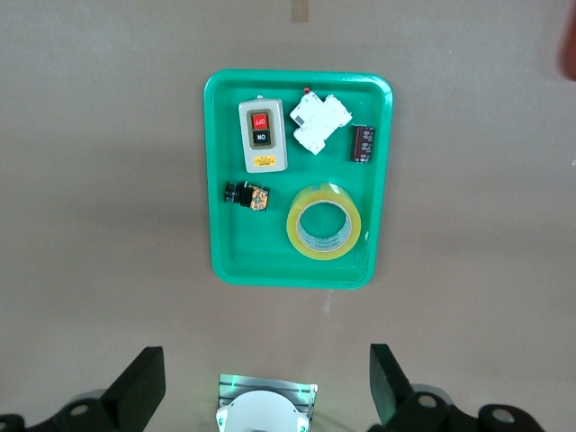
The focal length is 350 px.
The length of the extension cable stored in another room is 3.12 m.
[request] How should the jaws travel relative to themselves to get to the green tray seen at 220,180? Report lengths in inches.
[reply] 4 to the left, then 4 up, then 15 forward
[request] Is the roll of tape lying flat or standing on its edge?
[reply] Lying flat
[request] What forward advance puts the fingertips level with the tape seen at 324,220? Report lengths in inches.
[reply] 16
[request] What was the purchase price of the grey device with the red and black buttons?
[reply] The price of the device cannot be determined from the photo.
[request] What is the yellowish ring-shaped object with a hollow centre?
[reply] A roll of tape
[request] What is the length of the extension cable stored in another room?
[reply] The extension cable is 3.12 m long.
